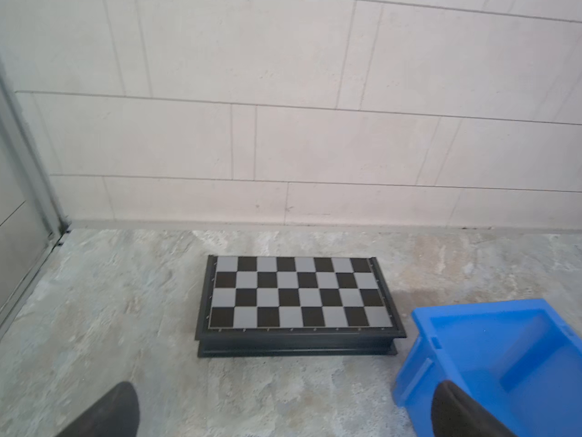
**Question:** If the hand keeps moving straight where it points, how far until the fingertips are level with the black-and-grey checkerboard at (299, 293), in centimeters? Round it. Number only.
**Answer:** 24

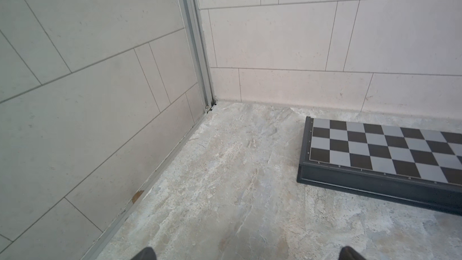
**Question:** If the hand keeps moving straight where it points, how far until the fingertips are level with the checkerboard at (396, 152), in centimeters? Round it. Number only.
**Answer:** 18

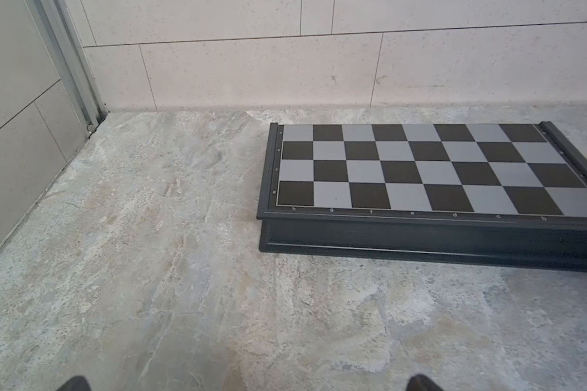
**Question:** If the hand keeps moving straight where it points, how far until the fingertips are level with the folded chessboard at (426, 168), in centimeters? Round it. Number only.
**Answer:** 18

